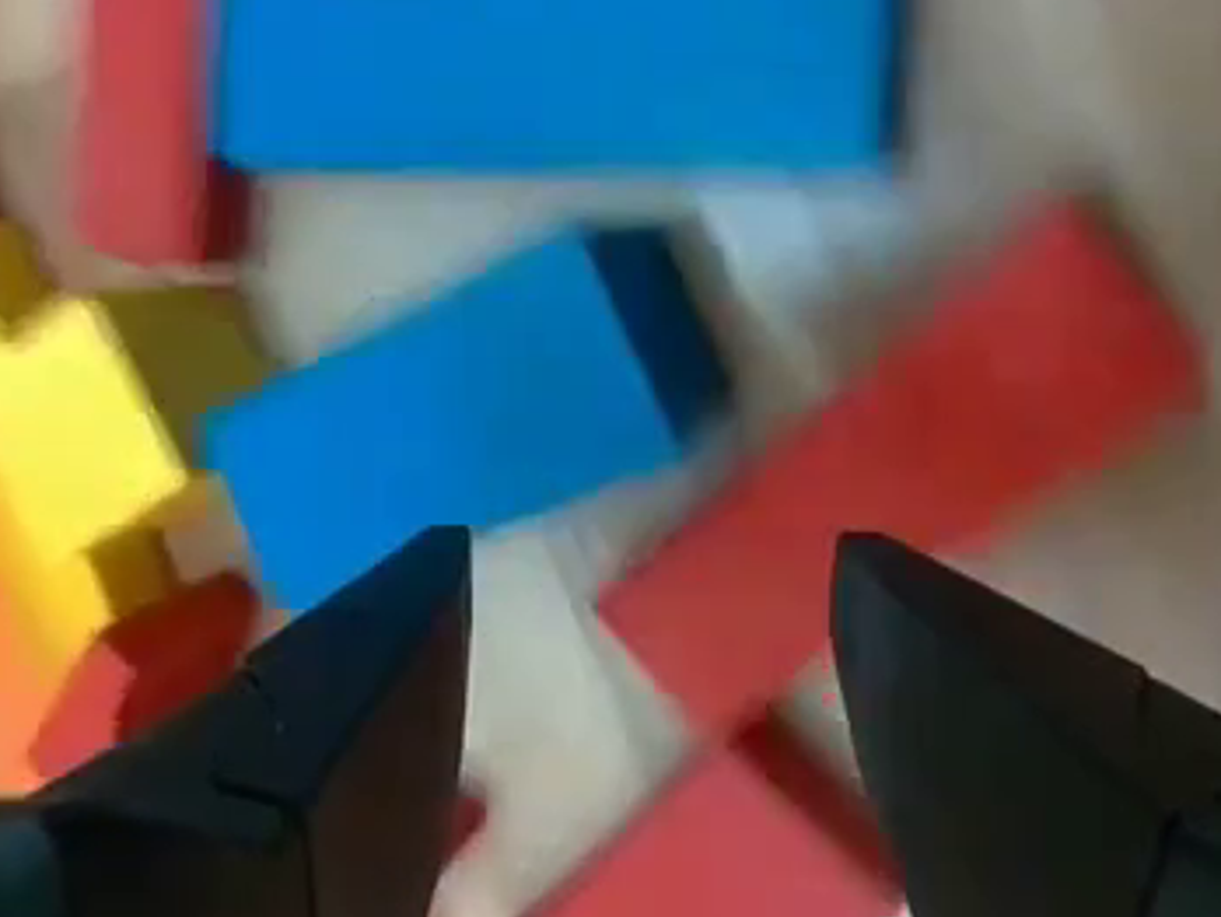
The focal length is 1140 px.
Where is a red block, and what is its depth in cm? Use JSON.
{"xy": [1044, 369], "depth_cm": 12.3}
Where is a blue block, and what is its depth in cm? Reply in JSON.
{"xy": [537, 390], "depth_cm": 13.6}
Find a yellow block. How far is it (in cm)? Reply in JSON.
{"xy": [57, 386], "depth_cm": 15.8}
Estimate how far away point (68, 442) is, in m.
0.159
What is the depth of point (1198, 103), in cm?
12.6
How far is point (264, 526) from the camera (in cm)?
15.3
